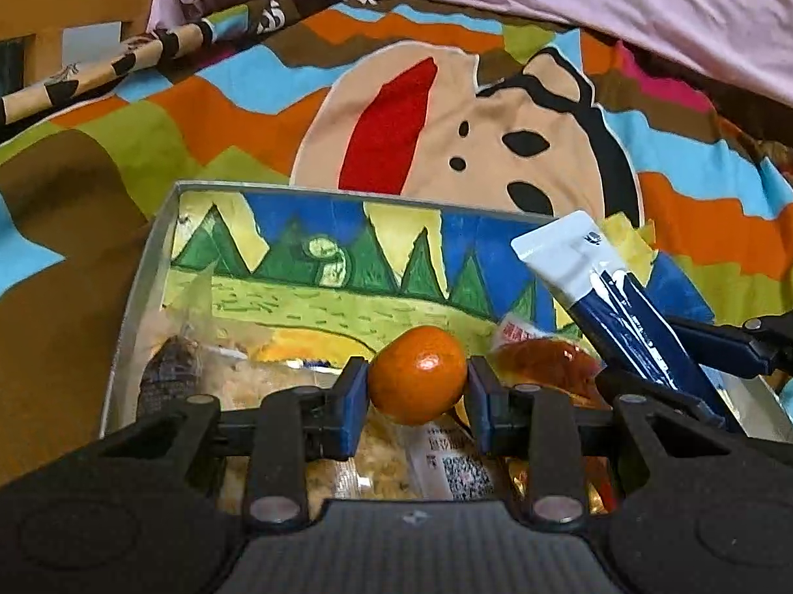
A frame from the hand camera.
<question>Hooking the crowded snack box @ (153, 256) and towing it leftward across the picture would take it which way, toward the centre or away from the centre?</question>
<answer>Away from the centre.</answer>
<question>If this photo were printed and then turned round through a full circle, which side would the crowded snack box @ (153, 256) be on, left or right?</question>
<answer>Left.</answer>
